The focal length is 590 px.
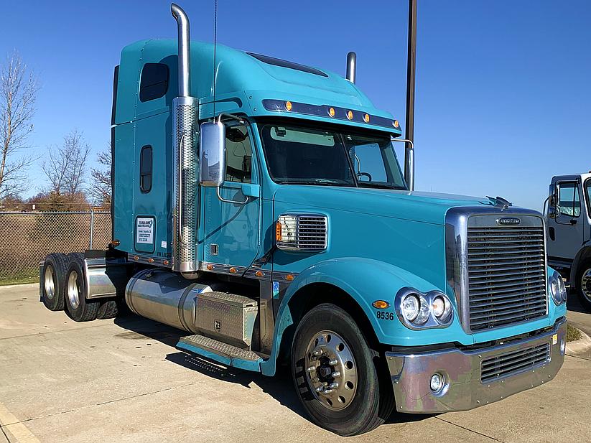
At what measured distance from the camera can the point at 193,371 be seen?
6.35 metres

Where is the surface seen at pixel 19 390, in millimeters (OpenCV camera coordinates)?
(-2615, 1599, 5704)

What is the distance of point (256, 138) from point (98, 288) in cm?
437

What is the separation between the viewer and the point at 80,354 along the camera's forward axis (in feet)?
23.3

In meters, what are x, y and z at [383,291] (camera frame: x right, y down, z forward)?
(0.62, 0.50, 4.16)

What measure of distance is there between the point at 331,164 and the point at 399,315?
89.1 inches

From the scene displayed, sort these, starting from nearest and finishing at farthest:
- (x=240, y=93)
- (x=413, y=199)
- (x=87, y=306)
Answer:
(x=413, y=199)
(x=240, y=93)
(x=87, y=306)

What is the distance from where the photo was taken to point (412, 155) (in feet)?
22.7

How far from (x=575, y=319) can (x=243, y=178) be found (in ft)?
21.0

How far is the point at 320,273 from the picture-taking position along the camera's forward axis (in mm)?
4679

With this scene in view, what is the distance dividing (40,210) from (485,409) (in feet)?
76.3

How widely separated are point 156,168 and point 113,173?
1418mm

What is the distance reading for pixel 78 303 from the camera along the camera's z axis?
29.8 feet

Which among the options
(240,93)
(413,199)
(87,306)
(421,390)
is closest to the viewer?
(421,390)

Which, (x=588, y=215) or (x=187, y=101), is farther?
(x=588, y=215)

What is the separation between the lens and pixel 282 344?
5152 mm

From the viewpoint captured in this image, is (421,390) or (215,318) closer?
(421,390)

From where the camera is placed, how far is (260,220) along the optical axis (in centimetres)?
564

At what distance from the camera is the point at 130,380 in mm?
5979

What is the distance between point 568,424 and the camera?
469 centimetres

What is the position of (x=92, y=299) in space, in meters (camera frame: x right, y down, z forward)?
(-3.00, 1.15, 8.85)

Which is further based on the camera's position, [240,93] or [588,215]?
[588,215]

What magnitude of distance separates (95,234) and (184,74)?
12753 millimetres
